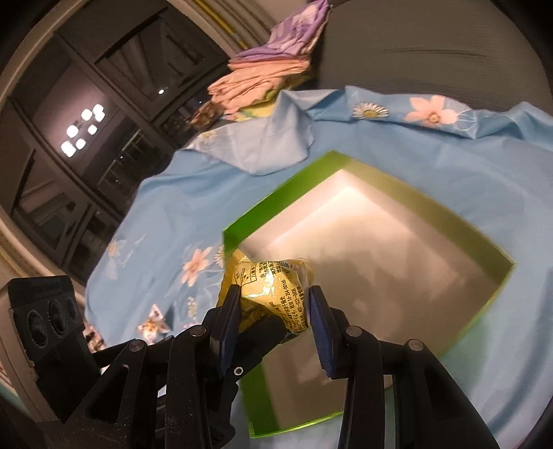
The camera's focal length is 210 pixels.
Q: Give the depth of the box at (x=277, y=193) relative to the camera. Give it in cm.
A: 29.3
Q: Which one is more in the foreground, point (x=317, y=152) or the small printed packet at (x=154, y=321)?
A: small printed packet at (x=154, y=321)
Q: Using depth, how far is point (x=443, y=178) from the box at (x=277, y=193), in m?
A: 0.236
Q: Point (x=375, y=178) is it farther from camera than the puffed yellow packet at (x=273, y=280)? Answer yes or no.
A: Yes
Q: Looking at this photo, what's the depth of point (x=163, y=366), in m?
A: 0.063
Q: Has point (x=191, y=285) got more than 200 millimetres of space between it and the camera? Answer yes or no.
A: Yes
